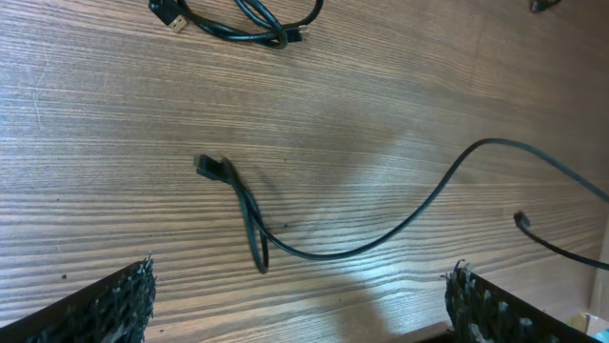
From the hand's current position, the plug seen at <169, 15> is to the left.
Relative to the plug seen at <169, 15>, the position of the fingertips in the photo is lower.
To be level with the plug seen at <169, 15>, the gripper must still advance 18.1 centimeters.
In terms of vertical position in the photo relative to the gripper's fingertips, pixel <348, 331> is further down.
